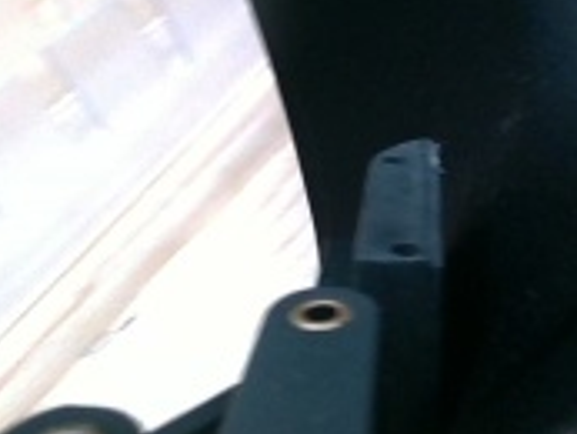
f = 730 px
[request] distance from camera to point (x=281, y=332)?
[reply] 7.3 cm.
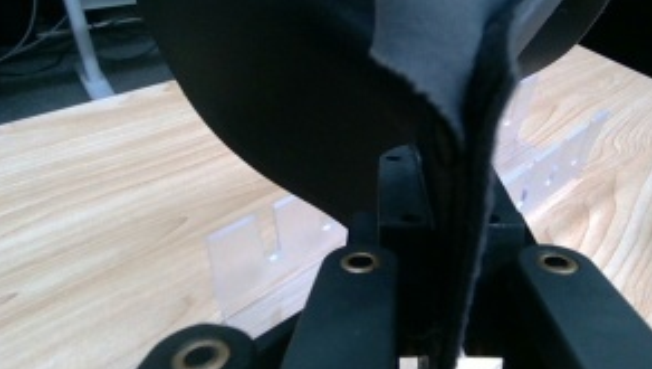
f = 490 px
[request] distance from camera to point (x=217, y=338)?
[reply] 6.4 cm.
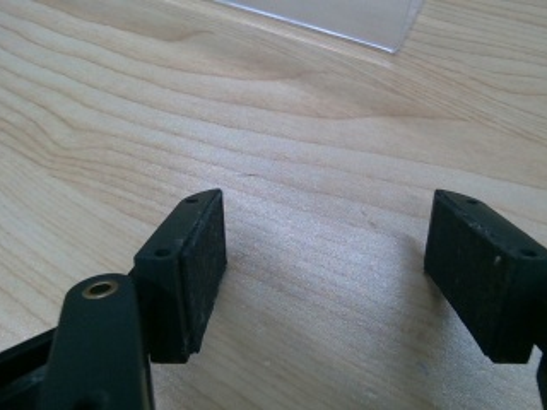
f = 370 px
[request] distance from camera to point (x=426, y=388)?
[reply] 9.1 cm.
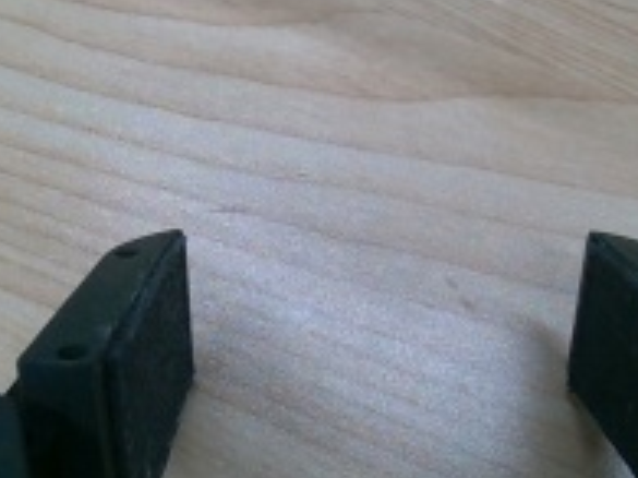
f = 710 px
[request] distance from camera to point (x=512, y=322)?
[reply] 11.3 cm.
